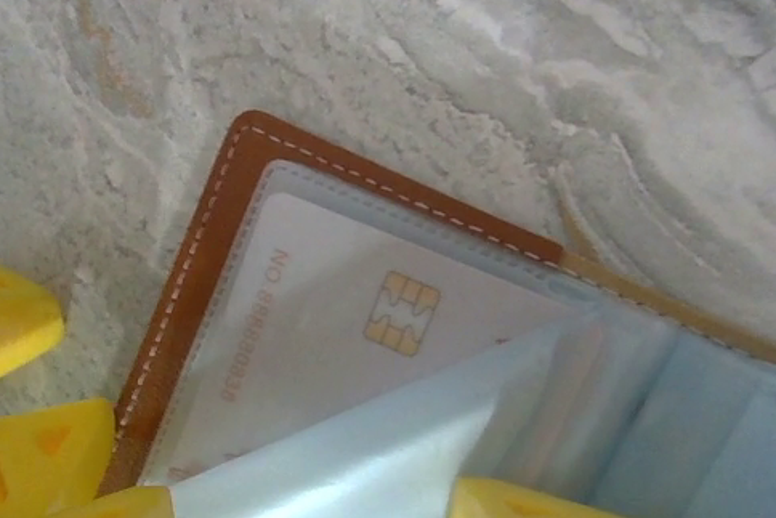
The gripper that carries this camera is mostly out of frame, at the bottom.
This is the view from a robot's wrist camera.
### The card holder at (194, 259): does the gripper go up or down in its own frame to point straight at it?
up

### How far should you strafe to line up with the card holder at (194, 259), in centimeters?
left: 2.0

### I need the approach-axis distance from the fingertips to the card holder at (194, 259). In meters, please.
0.031

